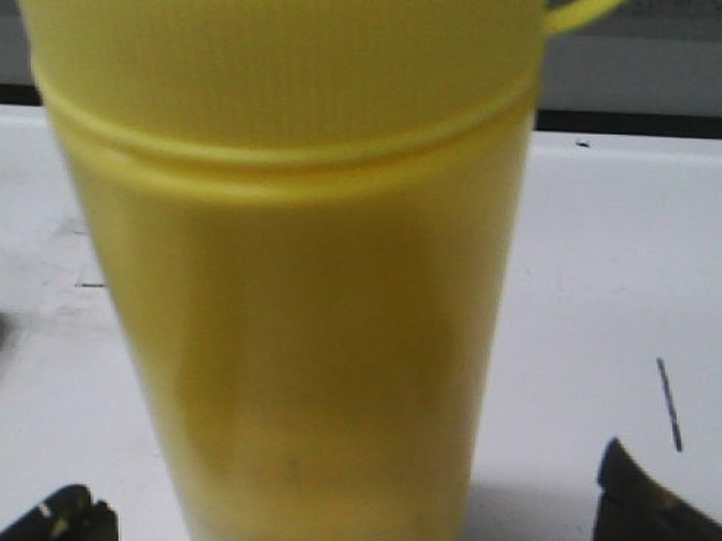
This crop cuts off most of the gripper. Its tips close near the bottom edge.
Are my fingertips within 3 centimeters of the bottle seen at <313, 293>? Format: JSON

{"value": false}

